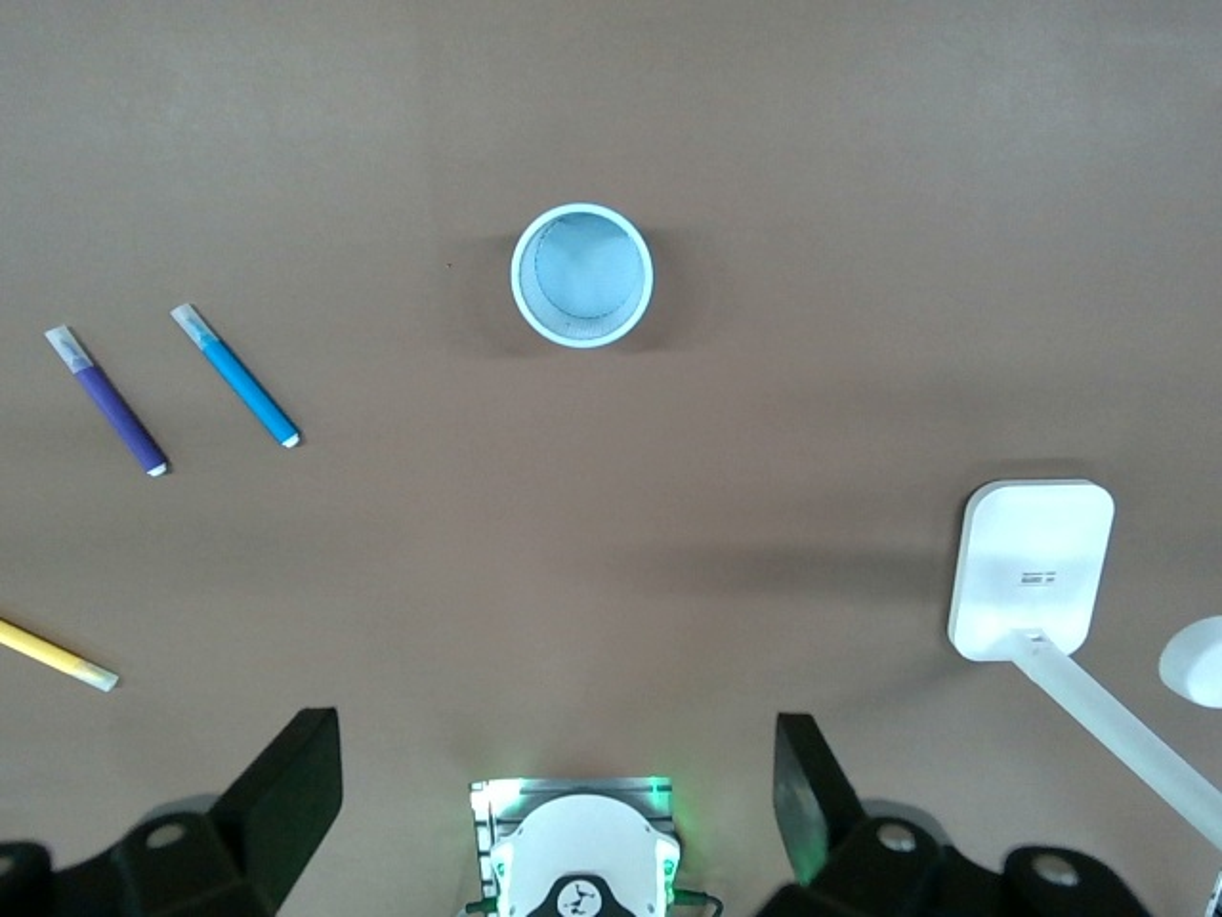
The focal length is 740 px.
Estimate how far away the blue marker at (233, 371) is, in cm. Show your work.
Physical span ~ 13.5 cm
Opposite edges: (178, 307), (295, 444)
Apparent span = sqrt((295 - 178)**2 + (444 - 307)**2) = 180 px
Distance from the camera = focal length * physical span / apparent span = 740 * 13.5 / 180 = 55.5 cm
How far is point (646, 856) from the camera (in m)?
0.686
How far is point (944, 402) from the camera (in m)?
0.594
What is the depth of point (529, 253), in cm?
50.5
